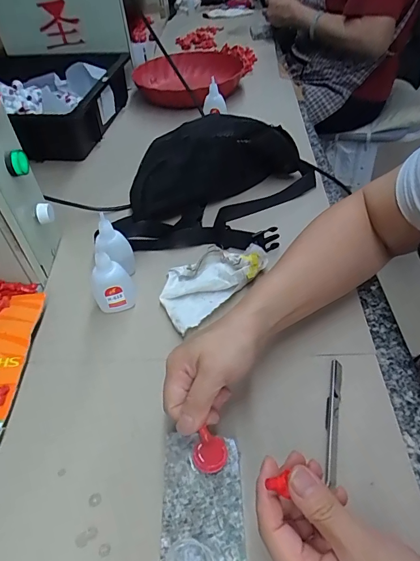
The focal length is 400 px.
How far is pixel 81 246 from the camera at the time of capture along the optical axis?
58.7 cm

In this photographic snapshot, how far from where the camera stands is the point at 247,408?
1.272 ft

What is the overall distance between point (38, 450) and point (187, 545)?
0.523 ft

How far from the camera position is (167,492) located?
12.27 inches

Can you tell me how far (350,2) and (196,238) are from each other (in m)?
0.89

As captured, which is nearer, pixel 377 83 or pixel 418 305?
pixel 418 305

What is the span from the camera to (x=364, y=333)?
16.72 inches

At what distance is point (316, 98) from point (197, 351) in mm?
1117

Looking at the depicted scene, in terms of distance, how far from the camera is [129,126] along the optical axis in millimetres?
855

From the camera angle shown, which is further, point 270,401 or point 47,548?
point 270,401

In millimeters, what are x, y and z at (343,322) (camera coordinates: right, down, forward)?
(148, 46, 442)

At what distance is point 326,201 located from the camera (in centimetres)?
61.2

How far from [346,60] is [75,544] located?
1310 millimetres

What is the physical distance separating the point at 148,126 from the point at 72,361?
2.024 ft

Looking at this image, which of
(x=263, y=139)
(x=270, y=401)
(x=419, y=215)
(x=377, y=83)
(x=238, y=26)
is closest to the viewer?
(x=419, y=215)

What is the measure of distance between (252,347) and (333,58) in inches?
45.50

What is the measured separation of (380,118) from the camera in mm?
1323

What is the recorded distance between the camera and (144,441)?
360mm

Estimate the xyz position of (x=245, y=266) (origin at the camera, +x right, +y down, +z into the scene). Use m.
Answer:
(0.042, -0.017, 0.470)

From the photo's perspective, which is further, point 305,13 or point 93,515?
point 305,13

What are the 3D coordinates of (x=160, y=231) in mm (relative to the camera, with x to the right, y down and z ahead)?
(-68, -67, 544)

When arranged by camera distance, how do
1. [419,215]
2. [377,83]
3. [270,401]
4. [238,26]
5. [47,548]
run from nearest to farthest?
[47,548]
[419,215]
[270,401]
[377,83]
[238,26]

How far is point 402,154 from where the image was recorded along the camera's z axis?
1.31m
